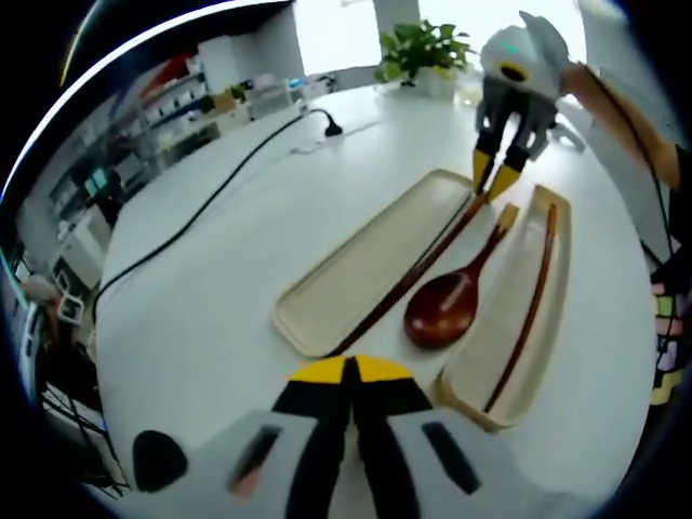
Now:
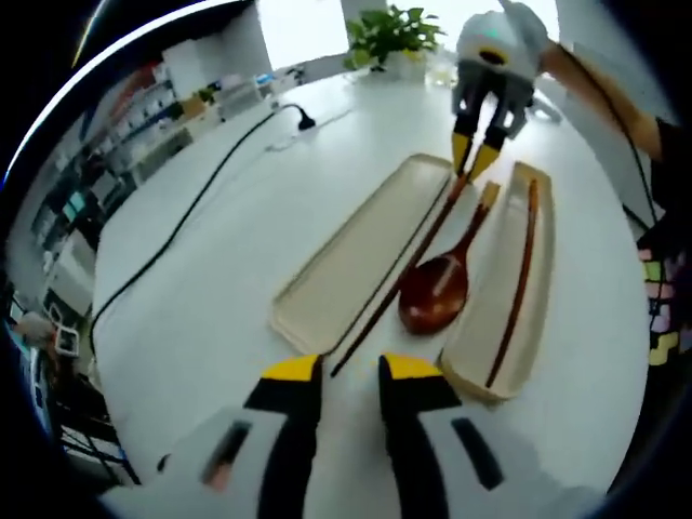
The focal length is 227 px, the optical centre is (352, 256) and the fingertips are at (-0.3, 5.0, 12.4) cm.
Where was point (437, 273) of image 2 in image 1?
[447, 288]
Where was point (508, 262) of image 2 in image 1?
[521, 285]
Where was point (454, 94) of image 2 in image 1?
[478, 111]
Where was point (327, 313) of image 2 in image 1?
[329, 316]
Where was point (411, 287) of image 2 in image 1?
[419, 299]
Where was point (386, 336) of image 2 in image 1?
[389, 346]
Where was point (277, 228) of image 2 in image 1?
[291, 229]
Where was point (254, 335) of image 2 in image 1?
[255, 332]
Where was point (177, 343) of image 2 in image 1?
[176, 330]
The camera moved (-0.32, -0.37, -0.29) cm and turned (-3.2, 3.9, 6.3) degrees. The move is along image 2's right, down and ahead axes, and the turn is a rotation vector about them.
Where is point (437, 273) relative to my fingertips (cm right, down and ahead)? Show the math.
In image 1: (447, 288)
Lens distortion: small
With the camera's turn undone = (447, 288) rotated by (3.2, -3.9, -6.3) degrees = (431, 265)
Shift in y = 265 - 273 = -8 px, too small to triangulate
Depth: about 13.4 cm
Right of the camera: about 5.3 cm
Down from the camera: about 1.1 cm
Offset = (right, down, depth) - fingertips = (5.3, 1.1, 13.4) - (-0.3, 5.0, 12.4) = (5.6, -3.9, 1.0) cm
Between the fingers? no
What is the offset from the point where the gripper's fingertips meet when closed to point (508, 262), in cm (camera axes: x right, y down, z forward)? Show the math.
In image 1: (521, 285)
Lens distortion: too large to triangulate
Depth: about 14.5 cm
Right of the camera: about 12.0 cm
Down from the camera: about 0.5 cm
Offset = (right, down, depth) - fingertips = (12.0, 0.5, 14.5) - (-0.3, 5.0, 12.4) = (12.3, -4.5, 2.1) cm
Between the fingers? no
